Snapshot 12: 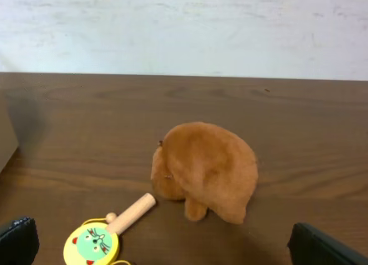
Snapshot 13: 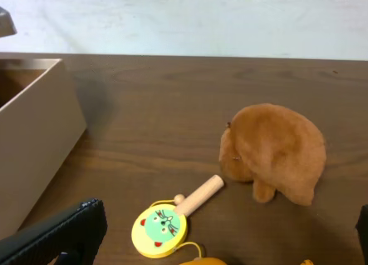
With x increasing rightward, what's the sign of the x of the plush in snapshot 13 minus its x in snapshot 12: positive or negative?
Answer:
Positive
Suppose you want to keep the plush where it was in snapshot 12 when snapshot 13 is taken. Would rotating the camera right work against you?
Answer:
No
